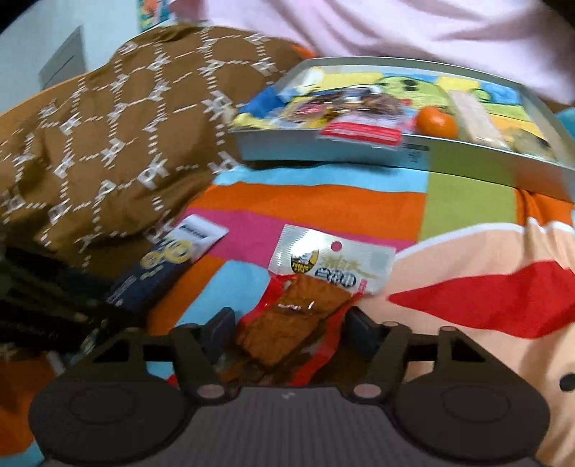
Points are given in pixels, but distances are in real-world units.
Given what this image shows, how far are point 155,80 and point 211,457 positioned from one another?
405 mm

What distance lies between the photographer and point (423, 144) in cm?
17.0

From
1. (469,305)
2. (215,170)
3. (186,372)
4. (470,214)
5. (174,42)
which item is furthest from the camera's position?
(174,42)

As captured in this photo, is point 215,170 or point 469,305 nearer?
point 469,305

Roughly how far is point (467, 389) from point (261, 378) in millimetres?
95

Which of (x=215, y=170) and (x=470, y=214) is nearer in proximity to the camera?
(x=470, y=214)

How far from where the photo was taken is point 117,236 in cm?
20.0

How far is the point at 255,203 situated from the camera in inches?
8.40

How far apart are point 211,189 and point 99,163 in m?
0.163

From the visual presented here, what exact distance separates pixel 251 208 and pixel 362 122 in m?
0.111

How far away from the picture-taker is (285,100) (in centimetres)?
29.7

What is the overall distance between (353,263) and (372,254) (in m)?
0.015

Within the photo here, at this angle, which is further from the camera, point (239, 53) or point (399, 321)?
point (239, 53)

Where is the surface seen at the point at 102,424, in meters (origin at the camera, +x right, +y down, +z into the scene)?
(-0.038, 0.036, 0.035)

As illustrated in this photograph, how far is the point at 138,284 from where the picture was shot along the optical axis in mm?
164

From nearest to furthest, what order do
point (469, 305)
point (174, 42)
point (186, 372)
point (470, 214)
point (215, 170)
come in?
point (186, 372) < point (469, 305) < point (470, 214) < point (215, 170) < point (174, 42)

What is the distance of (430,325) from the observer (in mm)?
139

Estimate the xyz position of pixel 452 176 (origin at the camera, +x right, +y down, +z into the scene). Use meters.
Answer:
(0.129, -0.057, 0.176)

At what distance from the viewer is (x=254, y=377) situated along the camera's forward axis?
0.118 metres

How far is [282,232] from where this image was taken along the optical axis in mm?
192

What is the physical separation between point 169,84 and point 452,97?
34.3cm

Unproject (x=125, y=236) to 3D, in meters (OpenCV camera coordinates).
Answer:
(-0.147, -0.011, 0.206)

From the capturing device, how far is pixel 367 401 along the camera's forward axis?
0.053 m
